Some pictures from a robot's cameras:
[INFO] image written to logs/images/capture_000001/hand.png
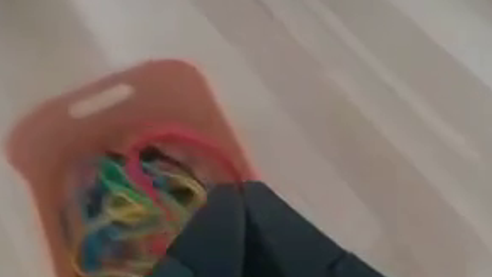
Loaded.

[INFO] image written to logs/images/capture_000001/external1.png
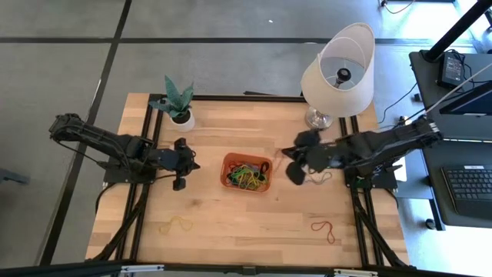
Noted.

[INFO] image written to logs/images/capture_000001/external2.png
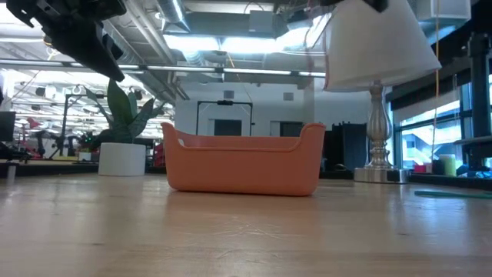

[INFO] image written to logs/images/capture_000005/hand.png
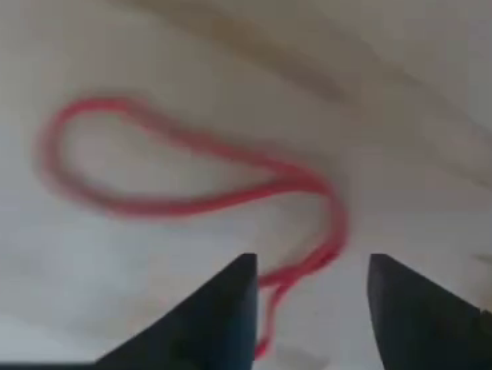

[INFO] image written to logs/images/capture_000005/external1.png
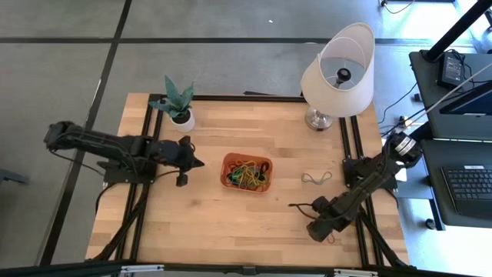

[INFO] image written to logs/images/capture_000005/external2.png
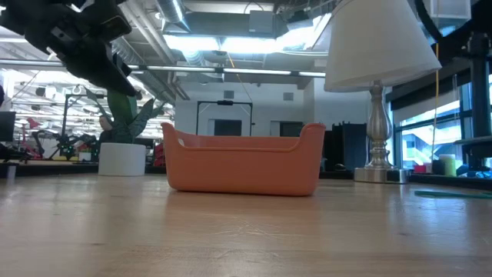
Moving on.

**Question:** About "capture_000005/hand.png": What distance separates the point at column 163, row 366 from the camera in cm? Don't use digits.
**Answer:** five centimetres

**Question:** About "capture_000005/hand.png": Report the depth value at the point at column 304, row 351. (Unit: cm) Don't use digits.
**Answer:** fifteen centimetres

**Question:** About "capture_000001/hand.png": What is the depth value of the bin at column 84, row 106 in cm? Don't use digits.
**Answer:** thirty-eight centimetres

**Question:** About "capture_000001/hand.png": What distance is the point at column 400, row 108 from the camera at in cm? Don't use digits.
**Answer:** forty-five centimetres

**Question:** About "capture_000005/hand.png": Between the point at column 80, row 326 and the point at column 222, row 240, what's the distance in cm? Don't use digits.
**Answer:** six centimetres

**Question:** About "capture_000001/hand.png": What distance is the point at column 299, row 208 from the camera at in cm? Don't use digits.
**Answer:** forty-one centimetres

